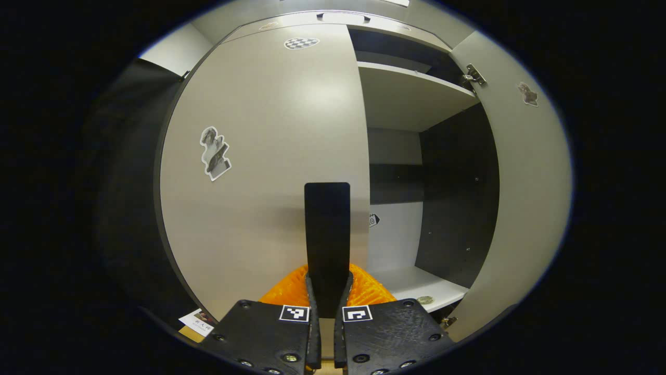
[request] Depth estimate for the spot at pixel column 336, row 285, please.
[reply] In this image, the depth of the spot at pixel column 336, row 285 is roughly 3.8 in.
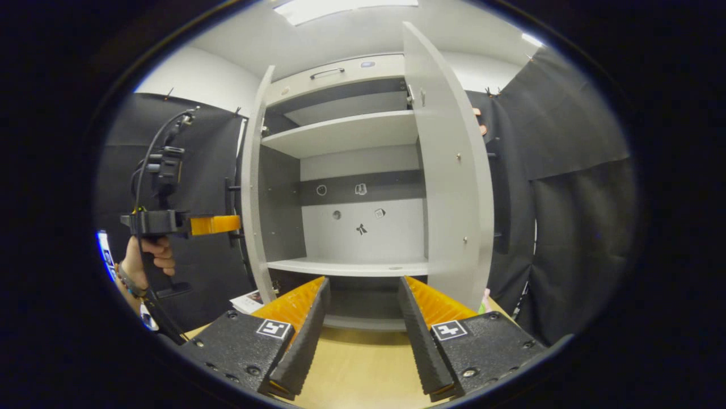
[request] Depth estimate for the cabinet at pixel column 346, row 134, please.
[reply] In this image, the depth of the cabinet at pixel column 346, row 134 is roughly 20.0 in.
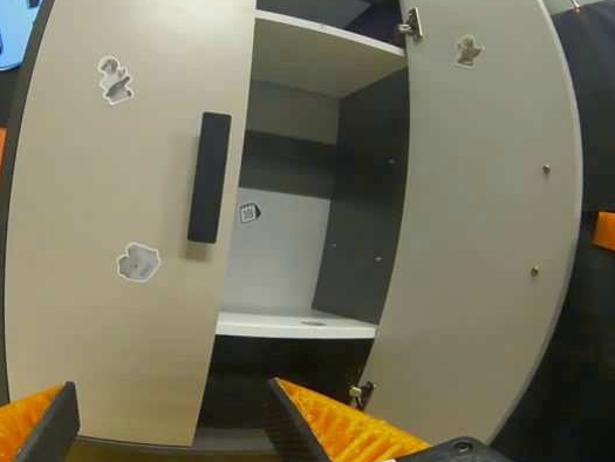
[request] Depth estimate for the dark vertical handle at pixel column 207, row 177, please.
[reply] In this image, the depth of the dark vertical handle at pixel column 207, row 177 is roughly 13.8 in.
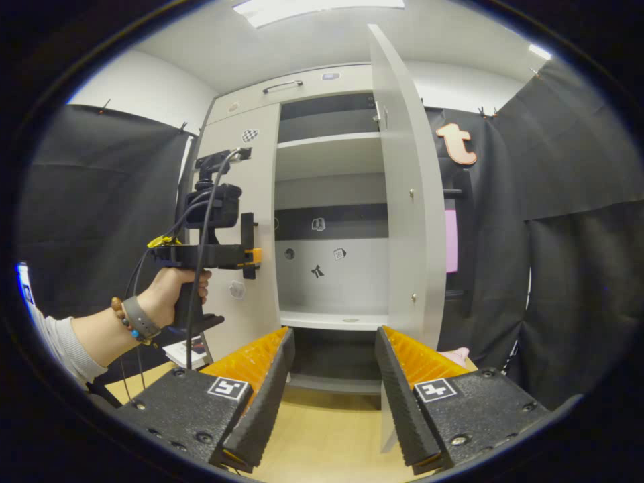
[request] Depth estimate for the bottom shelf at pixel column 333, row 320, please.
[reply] In this image, the depth of the bottom shelf at pixel column 333, row 320 is roughly 17.5 in.
